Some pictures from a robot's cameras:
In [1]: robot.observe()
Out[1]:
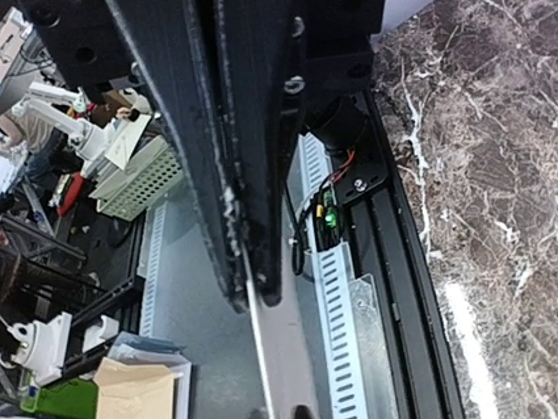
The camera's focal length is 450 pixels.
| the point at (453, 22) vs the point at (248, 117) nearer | The point at (248, 117). |
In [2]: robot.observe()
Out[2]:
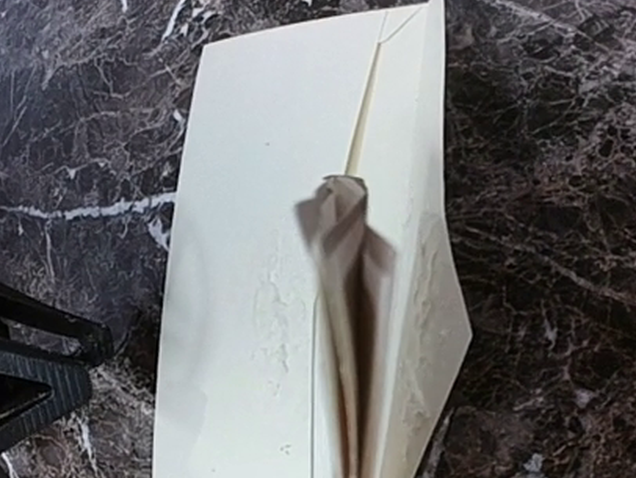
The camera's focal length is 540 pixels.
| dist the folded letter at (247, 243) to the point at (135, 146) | 98 mm. |
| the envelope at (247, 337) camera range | 200 mm. |
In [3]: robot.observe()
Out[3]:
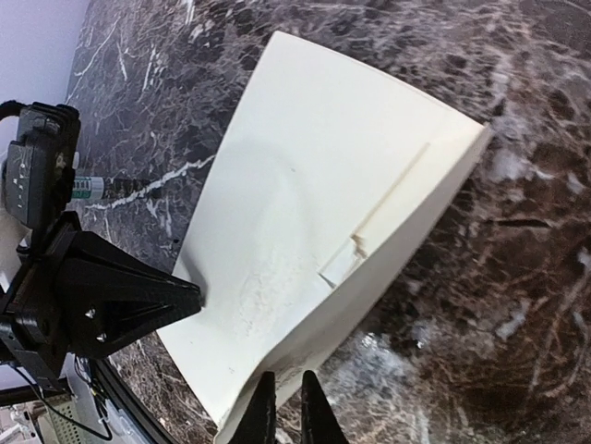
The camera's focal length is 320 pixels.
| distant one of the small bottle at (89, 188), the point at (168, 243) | The small bottle at (89, 188). |
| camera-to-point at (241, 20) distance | 157 mm. |
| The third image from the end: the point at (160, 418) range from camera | 545 mm. |
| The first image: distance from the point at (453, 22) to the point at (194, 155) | 562 mm. |
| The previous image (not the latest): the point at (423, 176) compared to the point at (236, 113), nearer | The point at (423, 176). |
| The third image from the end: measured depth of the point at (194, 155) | 83 mm. |
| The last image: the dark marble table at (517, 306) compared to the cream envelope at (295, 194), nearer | The dark marble table. |
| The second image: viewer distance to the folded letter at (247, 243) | 207 mm. |
